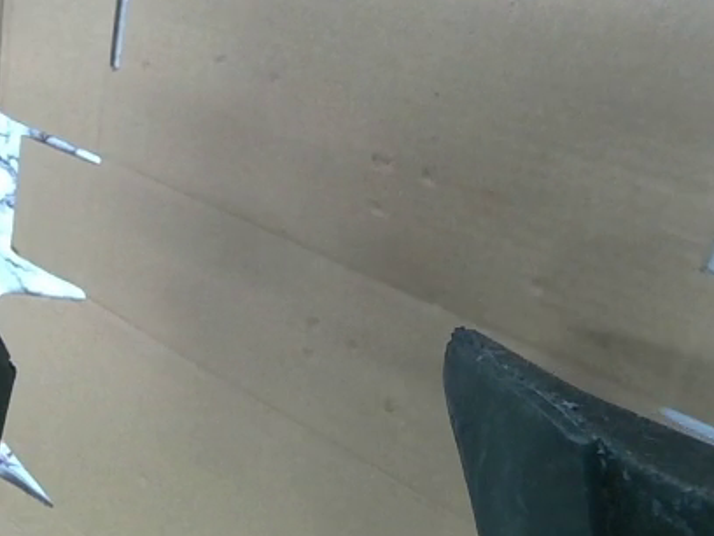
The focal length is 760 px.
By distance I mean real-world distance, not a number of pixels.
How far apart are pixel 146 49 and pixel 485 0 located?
4.19 inches

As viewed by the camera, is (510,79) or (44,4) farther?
(44,4)

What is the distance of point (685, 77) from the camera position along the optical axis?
0.159 meters

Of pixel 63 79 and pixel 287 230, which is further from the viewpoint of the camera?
pixel 63 79

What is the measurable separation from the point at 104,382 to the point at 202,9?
13.2 cm

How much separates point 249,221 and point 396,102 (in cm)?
5.6

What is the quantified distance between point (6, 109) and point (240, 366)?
0.134 m

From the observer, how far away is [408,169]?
191 millimetres

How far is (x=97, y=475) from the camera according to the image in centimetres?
27.0

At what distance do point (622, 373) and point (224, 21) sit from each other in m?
0.137

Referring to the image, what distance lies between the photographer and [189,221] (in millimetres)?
228

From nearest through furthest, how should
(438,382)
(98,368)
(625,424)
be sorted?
(625,424), (438,382), (98,368)

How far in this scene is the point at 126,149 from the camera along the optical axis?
0.775 feet

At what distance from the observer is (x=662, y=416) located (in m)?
0.172

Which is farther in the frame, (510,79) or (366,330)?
(366,330)

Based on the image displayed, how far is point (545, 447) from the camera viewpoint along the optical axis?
4.08 inches

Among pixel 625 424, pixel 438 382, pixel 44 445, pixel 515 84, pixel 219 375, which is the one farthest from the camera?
pixel 44 445

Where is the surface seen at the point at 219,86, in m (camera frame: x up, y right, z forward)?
(0.052, -0.040, 0.215)

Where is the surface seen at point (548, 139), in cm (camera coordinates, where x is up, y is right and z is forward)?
(2.8, 4.1, 17.3)

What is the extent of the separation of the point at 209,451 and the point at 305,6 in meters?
0.138

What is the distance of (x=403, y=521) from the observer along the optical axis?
0.208 metres

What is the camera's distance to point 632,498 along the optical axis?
81 millimetres

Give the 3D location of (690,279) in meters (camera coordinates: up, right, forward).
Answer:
(-0.002, 0.067, 0.165)
